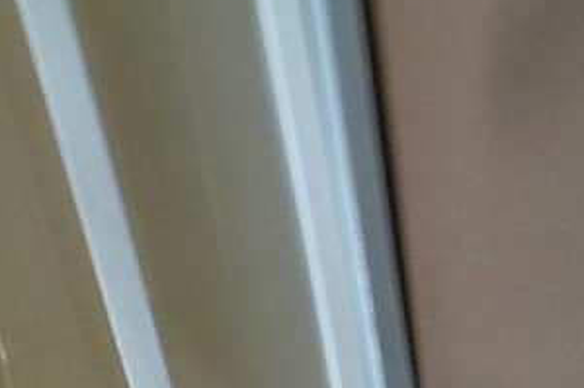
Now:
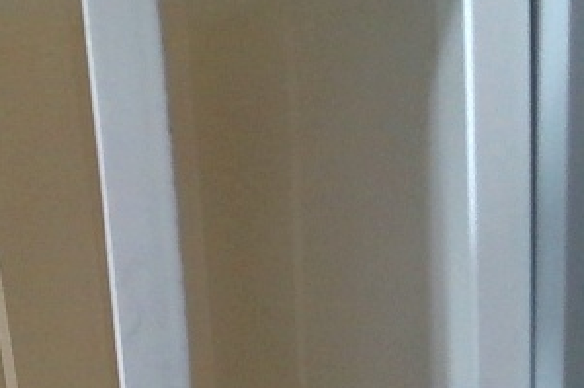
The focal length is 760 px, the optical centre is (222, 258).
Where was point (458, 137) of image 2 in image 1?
[270, 55]
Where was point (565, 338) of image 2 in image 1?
[352, 170]
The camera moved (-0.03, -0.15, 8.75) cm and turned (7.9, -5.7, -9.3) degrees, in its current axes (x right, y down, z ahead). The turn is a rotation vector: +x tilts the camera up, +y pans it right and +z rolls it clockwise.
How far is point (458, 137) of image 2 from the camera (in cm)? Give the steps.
Match in image 1: (270, 55)
Lens distortion: small
Without the rotation = (270, 55) rotated by (-7.9, 5.7, 9.3) degrees = (368, 178)
Shift in x = 368 - 458 = -90 px
Pixels from centre = 368 - 222 = 146 px
Depth = (focal length * move right - pixels from centre * move ahead) / shift = (760 * (-0.03) - 146 * 8.75) / (-90) = (-22.8 - 1277.5) / (-90) = -1300.3 / (-90) = 14.4 cm
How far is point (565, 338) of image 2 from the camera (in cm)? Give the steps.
Match in image 1: (352, 170)
Lens distortion: small
Without the rotation = (352, 170) rotated by (-7.9, 5.7, 9.3) degrees = (435, 303)
Shift in x = 435 - 565 = -130 px
Pixels from centre = 435 - 222 = 213 px
Depth = (focal length * move right - pixels from centre * move ahead) / shift = (760 * (-0.03) - 213 * 8.75) / (-130) = (-22.8 - 1863.75) / (-130) = -1886.55 / (-130) = 14.5 cm
